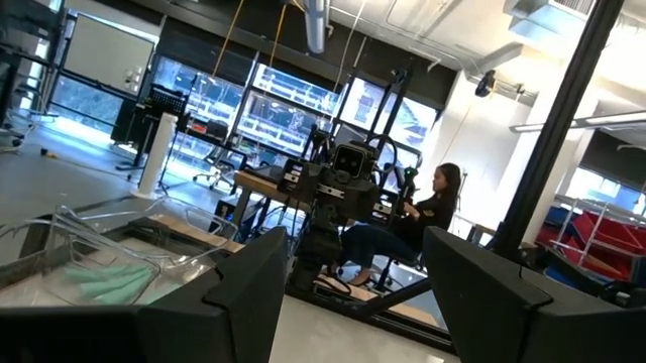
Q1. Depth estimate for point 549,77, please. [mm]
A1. 4028 mm.

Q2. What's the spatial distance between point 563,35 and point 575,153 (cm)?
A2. approx 157.4 cm

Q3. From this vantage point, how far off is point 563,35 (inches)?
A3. It's 110.3 in away.

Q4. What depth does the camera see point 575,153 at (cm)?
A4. 375.2 cm or so.

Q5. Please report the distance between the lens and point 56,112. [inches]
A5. 157.4 in.

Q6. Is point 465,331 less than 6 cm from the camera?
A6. No

